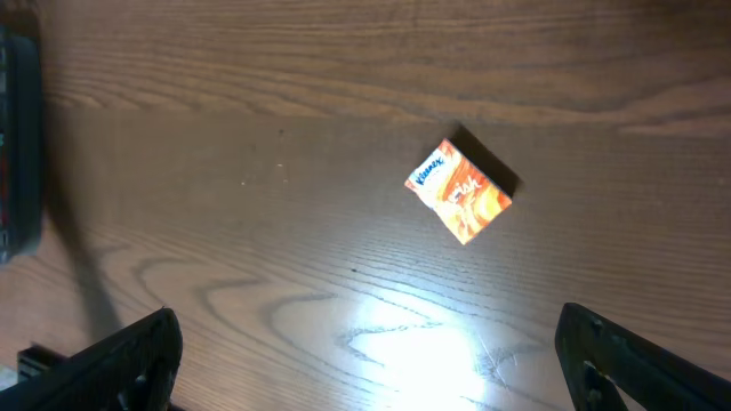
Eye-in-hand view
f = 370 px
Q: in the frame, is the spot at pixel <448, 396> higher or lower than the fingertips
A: The spot at pixel <448, 396> is lower in the frame.
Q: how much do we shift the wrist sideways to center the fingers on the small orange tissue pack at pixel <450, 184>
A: Roughly 6.9 centimeters to the right for the small orange tissue pack at pixel <450, 184>.
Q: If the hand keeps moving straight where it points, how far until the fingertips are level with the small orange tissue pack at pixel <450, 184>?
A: 20.4 centimeters.
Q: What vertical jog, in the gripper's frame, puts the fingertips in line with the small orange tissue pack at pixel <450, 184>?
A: The up/down offset of the small orange tissue pack at pixel <450, 184> from the tool axis, in the gripper frame, is 3.7 centimeters down.
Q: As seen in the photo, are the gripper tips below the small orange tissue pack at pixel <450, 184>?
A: Yes.
